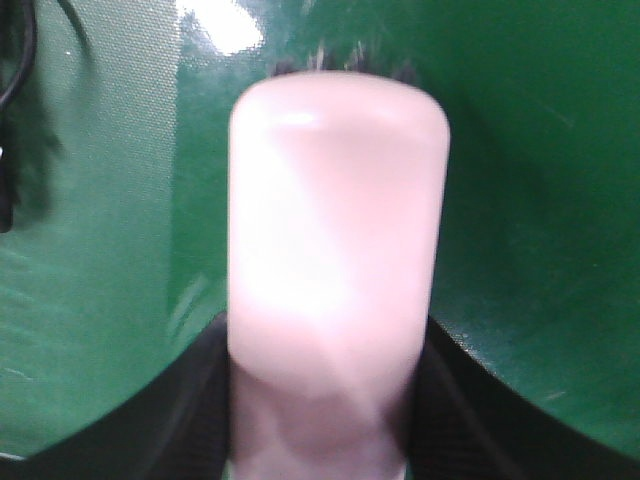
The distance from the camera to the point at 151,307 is 215 mm.
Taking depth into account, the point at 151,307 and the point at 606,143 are 188 mm apart.
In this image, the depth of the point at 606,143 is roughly 171 mm.
